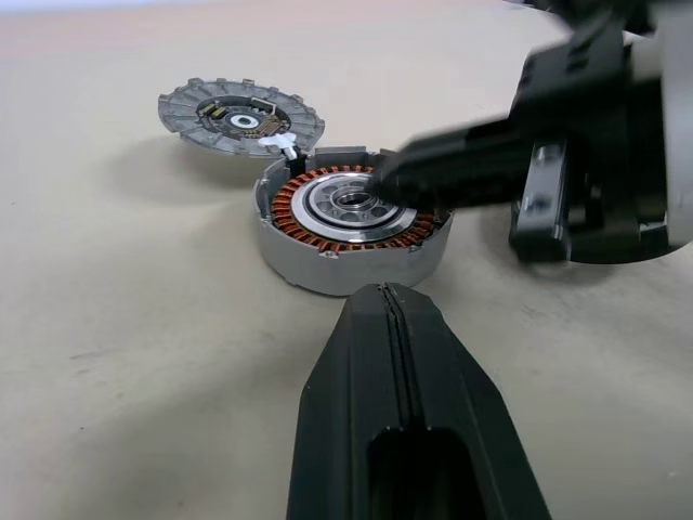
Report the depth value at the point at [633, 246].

0.180 meters.

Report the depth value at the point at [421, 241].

0.180 meters.

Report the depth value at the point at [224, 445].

0.135 meters.

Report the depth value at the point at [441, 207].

0.170 meters.

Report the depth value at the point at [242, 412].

0.143 meters.

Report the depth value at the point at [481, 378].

0.068 meters.

